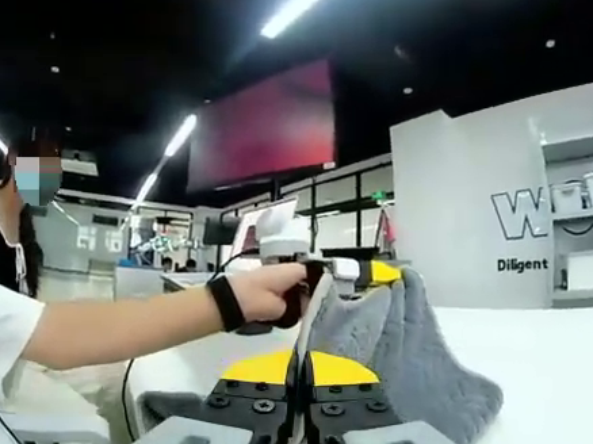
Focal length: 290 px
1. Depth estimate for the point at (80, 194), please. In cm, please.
496.1 cm
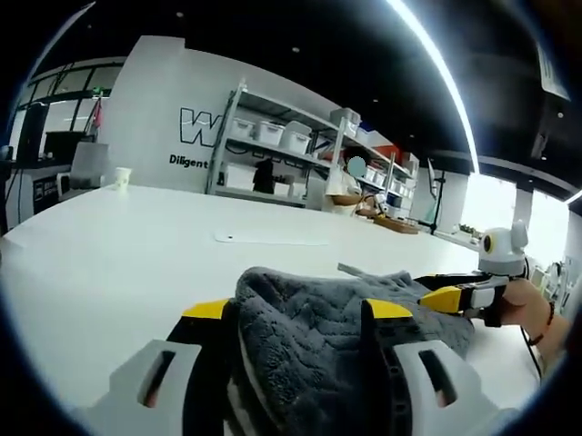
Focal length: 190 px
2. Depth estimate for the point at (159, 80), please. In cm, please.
148.0 cm
